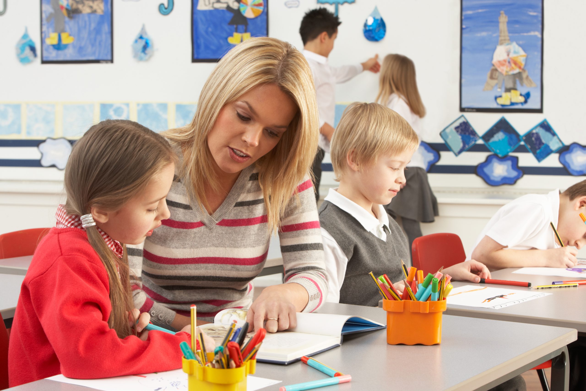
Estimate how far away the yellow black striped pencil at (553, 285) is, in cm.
443.4
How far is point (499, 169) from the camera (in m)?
6.477
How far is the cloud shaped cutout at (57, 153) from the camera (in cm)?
769.8
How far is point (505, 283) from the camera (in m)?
4.458
